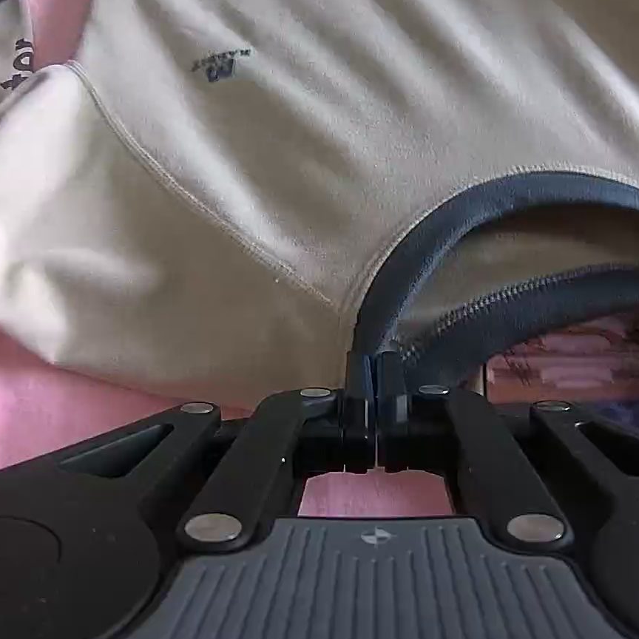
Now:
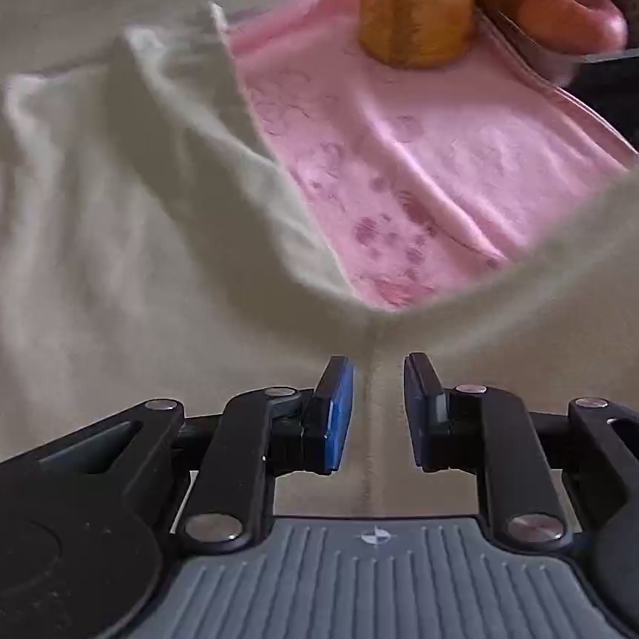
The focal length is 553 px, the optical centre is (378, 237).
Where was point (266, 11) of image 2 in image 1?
out of view
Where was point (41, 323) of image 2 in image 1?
out of view
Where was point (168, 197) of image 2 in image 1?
out of view
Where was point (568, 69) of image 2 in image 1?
out of view
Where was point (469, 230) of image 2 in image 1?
out of view
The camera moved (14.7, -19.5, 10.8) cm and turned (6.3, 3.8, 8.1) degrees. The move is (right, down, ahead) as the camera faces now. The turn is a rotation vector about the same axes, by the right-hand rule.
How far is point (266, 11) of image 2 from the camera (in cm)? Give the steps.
Same point in image 1: out of view, so can't triangulate
Depth by eye: about 40.9 cm
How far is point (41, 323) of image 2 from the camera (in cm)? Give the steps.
Same point in image 1: out of view, so can't triangulate
Depth by eye: about 24.6 cm
